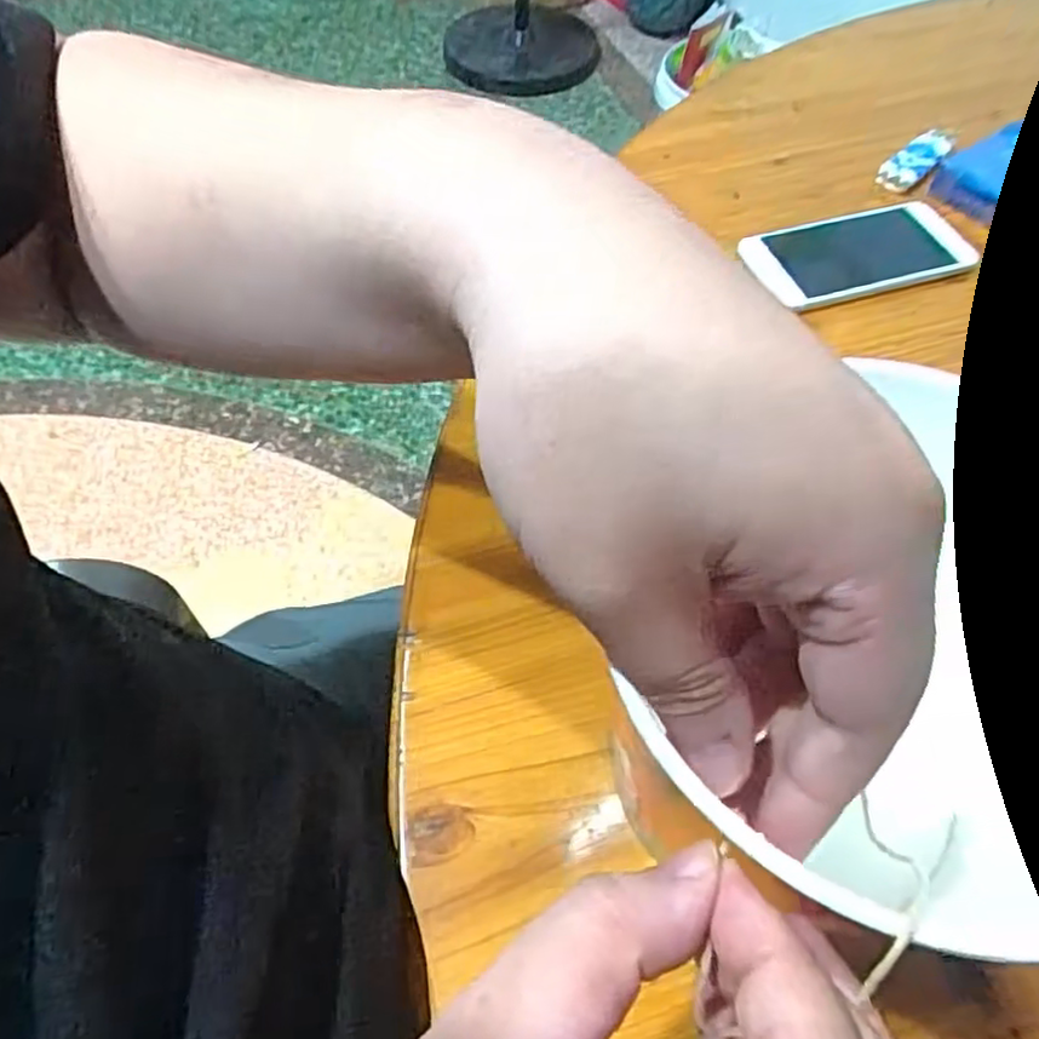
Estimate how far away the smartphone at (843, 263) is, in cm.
46.4
